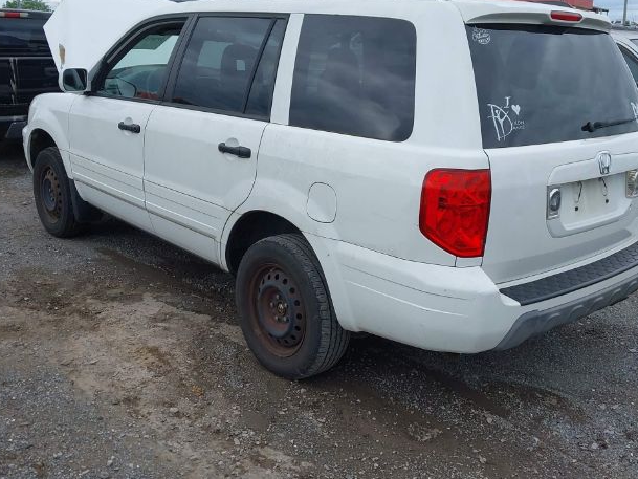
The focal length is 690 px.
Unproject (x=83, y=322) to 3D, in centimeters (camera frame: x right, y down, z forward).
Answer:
(-147, 51, 439)

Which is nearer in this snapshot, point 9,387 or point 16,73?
point 9,387

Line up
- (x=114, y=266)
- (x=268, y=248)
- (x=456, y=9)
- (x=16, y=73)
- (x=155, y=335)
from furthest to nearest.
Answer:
(x=16, y=73)
(x=114, y=266)
(x=155, y=335)
(x=268, y=248)
(x=456, y=9)

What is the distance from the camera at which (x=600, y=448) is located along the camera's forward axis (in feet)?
10.5

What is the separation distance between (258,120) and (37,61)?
588 centimetres

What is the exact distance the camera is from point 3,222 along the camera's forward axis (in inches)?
256

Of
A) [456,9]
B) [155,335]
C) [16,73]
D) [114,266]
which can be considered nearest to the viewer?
[456,9]

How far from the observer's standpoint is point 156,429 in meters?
3.27

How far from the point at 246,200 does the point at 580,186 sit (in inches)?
64.3

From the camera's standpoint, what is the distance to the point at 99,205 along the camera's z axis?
17.0 ft

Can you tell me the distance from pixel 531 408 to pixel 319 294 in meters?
1.24

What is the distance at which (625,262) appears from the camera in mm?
3482

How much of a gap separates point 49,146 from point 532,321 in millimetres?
4552

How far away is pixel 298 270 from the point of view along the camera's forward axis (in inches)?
132

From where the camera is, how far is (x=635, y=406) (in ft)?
11.6

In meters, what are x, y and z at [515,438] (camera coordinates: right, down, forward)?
(0.92, 0.92, 3.25)

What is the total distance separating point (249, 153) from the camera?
3525mm

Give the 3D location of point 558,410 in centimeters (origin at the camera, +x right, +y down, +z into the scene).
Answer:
(120, 85, 349)

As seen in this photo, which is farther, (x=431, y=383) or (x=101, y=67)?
(x=101, y=67)

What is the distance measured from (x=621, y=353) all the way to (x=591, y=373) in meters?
0.37

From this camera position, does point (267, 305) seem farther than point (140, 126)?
No

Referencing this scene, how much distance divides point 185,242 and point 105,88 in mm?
1470

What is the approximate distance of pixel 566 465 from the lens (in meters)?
3.06
